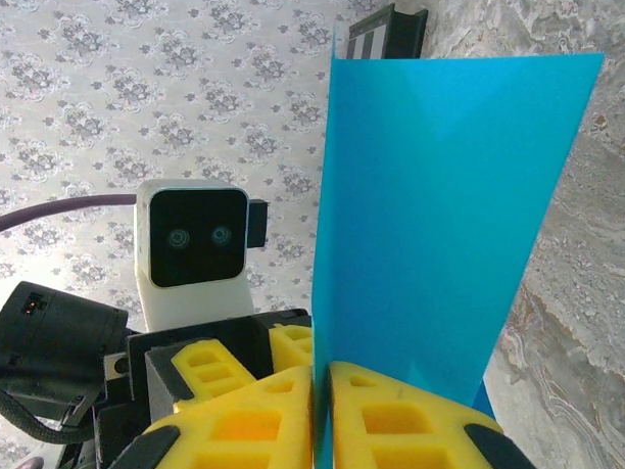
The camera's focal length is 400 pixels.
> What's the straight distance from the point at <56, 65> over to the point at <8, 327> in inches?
~19 inches
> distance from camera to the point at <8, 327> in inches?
~8 inches
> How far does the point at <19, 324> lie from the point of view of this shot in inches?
~8 inches
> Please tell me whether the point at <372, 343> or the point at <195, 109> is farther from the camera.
The point at <195, 109>
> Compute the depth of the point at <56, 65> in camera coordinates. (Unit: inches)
~21 inches
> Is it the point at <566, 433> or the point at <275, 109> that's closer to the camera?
The point at <566, 433>
